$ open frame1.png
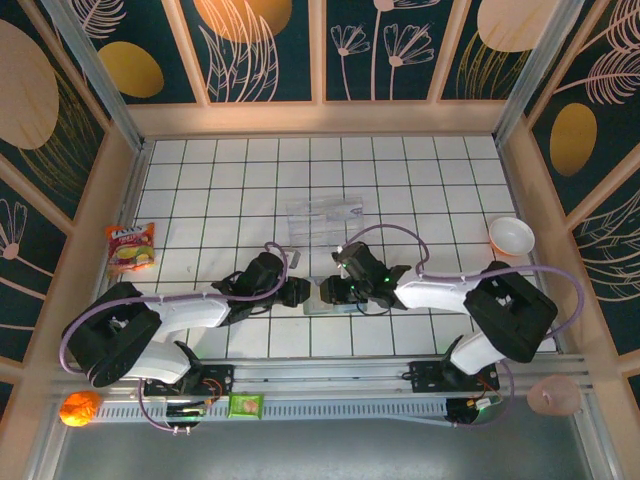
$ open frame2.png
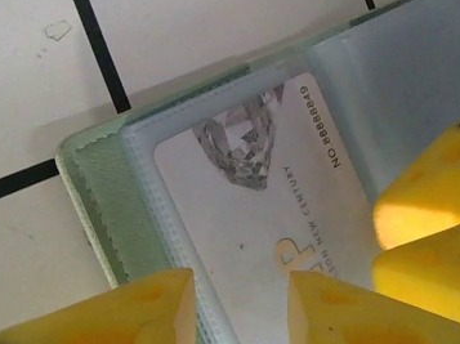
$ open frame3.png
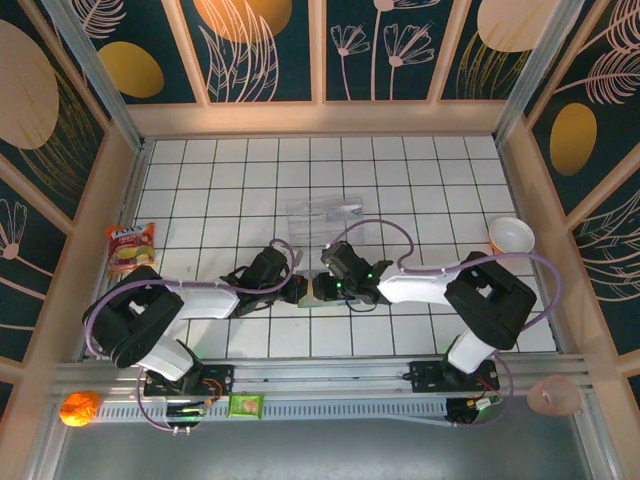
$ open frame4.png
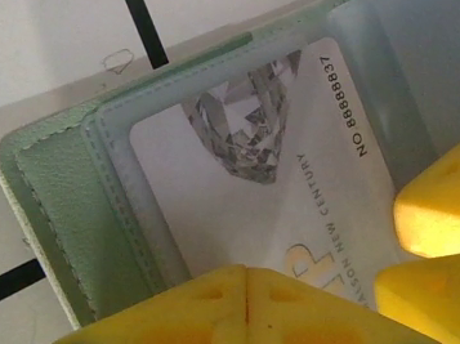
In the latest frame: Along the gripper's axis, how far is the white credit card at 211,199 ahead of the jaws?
1 cm in the pointing direction.
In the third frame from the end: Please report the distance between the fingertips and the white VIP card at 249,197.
4 cm from the fingertips.
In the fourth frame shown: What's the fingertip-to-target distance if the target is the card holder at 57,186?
My estimate: 4 cm.
